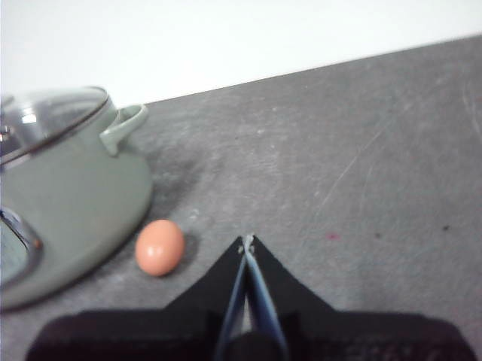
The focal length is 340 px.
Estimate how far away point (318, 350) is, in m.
0.053
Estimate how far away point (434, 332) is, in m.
0.054
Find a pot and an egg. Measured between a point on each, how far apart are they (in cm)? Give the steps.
Pot: at (77, 183), depth ~ 30.1 cm
Egg: at (160, 244), depth ~ 30.2 cm
Gap in the image plane ~ 9.0 cm
Depth gap = 30.2 - 30.1 = 0.1 cm
Distance = sqrt(gap in the image plane**2 + depth gap**2) = sqrt(9.0**2 + 0.1**2) = 9.0 cm
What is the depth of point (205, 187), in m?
0.430
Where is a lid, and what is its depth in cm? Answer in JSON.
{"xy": [35, 118], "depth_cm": 42.3}
